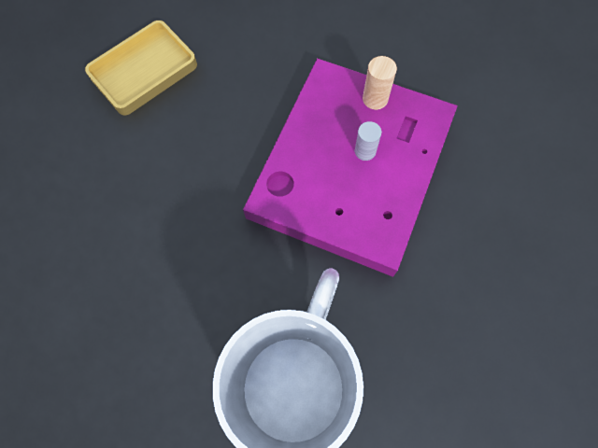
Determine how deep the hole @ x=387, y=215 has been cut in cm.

0.7 centimeters.

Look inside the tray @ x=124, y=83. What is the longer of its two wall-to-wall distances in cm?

7.5 centimeters.

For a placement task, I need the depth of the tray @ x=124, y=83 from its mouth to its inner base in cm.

0.8 centimeters.

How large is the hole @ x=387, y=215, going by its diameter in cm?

0.7 centimeters.

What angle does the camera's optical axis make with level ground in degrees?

70 degrees.

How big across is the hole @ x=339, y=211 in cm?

0.6 centimeters.

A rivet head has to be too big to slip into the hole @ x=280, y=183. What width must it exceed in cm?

2.1 centimeters.

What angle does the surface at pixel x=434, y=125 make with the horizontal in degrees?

0 degrees.

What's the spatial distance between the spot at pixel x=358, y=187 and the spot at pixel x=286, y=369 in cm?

14.0 centimeters.

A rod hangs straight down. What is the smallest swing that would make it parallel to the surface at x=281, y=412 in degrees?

90 degrees.

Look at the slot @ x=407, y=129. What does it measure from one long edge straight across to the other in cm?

1.0 centimeters.

